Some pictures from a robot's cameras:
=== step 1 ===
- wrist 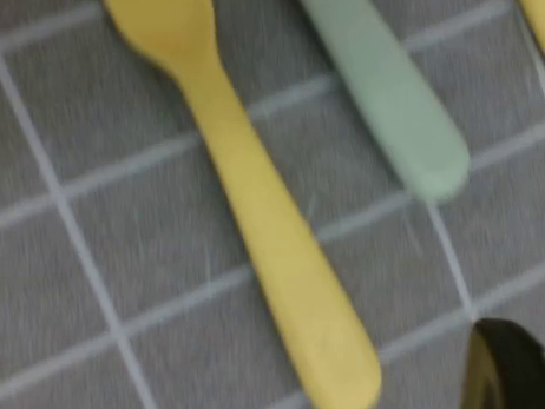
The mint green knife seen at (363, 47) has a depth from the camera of 8.1 in.
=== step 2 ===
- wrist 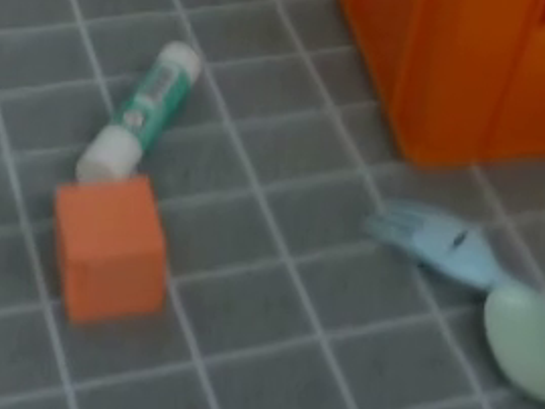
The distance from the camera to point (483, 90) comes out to 20.4 in.
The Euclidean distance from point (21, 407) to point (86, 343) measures 1.5 in.
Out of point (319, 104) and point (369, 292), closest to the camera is point (369, 292).
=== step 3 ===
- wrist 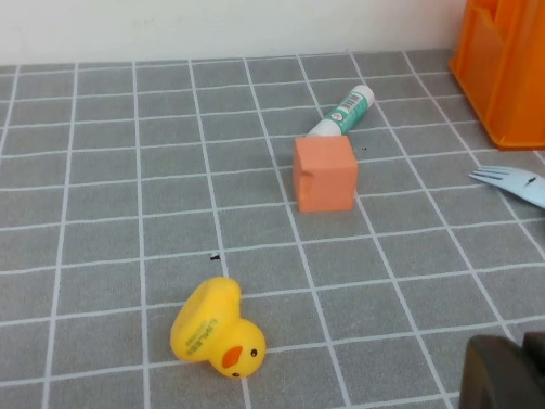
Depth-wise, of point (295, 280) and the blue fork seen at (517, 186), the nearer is point (295, 280).
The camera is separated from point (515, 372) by 3.8 in.
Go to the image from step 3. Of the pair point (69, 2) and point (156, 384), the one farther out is point (69, 2).
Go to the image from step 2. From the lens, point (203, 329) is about 18.6 in away.
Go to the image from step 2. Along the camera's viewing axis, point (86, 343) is 18.2 in out.
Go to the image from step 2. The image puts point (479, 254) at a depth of 19.7 in.
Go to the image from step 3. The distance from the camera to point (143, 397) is 13.0 in.
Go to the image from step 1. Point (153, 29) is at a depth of 7.7 in.
